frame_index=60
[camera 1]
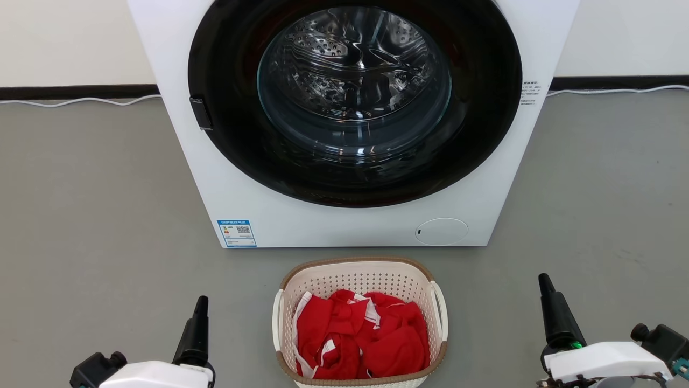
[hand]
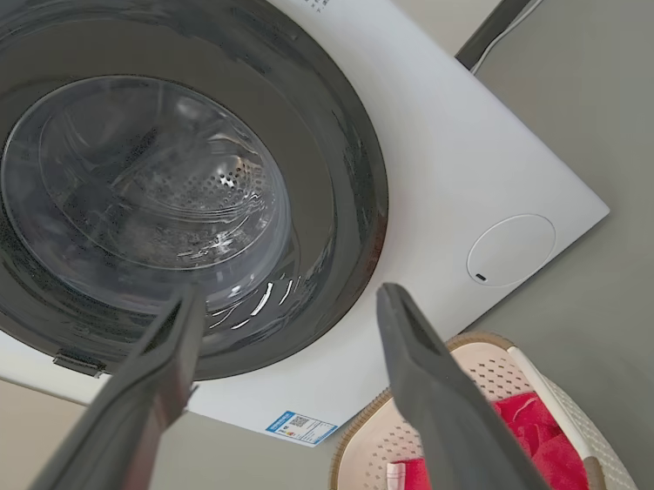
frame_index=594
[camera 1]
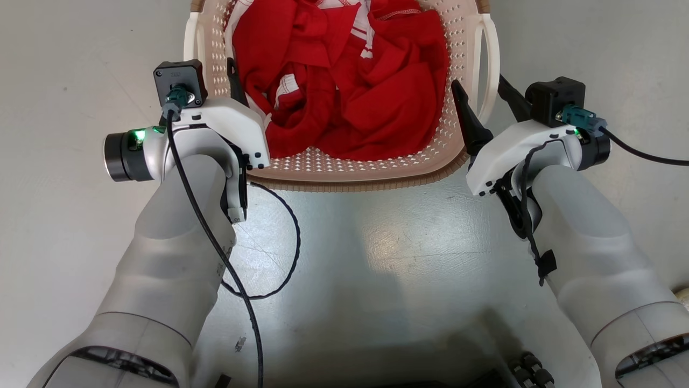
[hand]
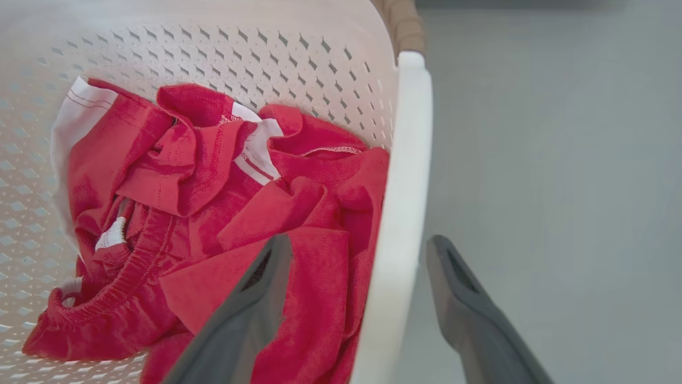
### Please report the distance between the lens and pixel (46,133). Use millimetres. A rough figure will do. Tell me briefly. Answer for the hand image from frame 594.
The image puts pixel (46,133) at a depth of 232 millimetres.

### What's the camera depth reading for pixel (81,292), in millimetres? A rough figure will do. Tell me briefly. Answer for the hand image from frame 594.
The distance between the lens and pixel (81,292) is 212 millimetres.

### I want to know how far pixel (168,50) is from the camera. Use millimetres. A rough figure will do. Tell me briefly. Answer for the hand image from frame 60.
Judging by eye, pixel (168,50) is 365 millimetres from the camera.

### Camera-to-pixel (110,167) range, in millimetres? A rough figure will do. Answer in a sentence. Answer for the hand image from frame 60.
From where the picture was taken, pixel (110,167) is about 477 millimetres away.

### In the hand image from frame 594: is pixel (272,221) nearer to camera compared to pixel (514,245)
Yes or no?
Yes.

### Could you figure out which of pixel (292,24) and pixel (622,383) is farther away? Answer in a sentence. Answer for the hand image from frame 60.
Checking pixel (292,24) against pixel (622,383), the farther from the camera turns out to be pixel (622,383).

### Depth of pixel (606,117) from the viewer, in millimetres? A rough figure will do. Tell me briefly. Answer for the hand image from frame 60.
The z-distance from the camera to pixel (606,117) is 694 millimetres.

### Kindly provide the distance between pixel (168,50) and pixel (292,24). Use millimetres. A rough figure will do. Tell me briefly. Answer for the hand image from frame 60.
The distance separating pixel (168,50) and pixel (292,24) is roughly 109 millimetres.

